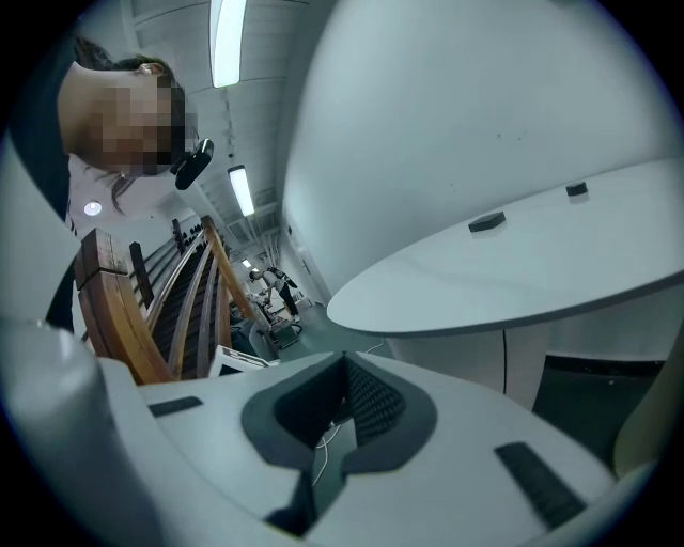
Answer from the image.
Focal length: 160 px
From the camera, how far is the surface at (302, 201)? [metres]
~1.953m
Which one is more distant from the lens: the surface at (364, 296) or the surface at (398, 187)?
the surface at (398, 187)
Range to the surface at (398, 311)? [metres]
~0.179m
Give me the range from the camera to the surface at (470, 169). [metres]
~0.448m
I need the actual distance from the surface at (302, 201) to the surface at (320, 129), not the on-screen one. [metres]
~1.029m
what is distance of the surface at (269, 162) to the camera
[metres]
~2.126m
